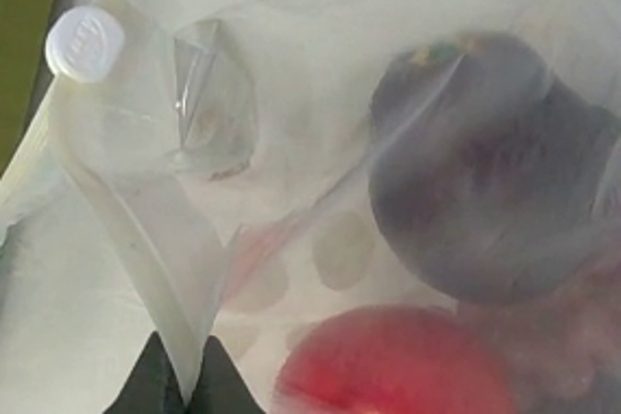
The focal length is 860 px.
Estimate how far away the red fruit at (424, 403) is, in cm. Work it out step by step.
Physical span ≈ 7.7 cm
Endpoints: (279, 403), (513, 403)
Span in the image = 513 - 279 = 234 px
Distance = focal length × physical span / span in the image = 860 × 7.7 / 234 = 28.3 cm
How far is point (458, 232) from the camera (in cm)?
29.7
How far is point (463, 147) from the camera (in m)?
0.304
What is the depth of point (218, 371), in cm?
12.2
